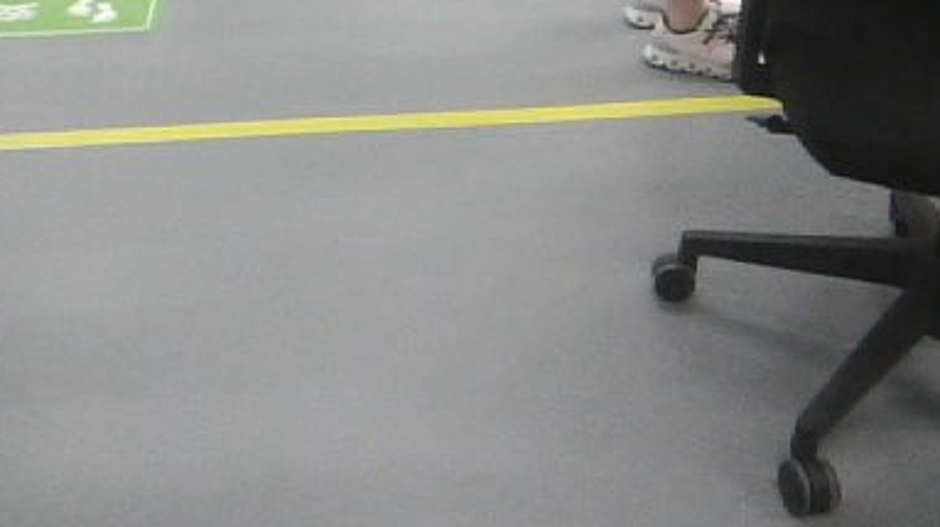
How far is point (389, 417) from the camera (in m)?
1.43
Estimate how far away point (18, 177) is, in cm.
194.3
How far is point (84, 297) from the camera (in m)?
1.66
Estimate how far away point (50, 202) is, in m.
1.91
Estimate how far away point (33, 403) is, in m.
1.47
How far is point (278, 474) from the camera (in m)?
1.35
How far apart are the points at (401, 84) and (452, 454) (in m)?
1.05
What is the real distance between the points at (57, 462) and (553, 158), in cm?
95.9
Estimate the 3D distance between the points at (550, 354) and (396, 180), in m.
0.52
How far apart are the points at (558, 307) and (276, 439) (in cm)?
43.6
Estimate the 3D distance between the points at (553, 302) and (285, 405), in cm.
39.6
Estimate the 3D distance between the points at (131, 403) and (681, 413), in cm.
66.1
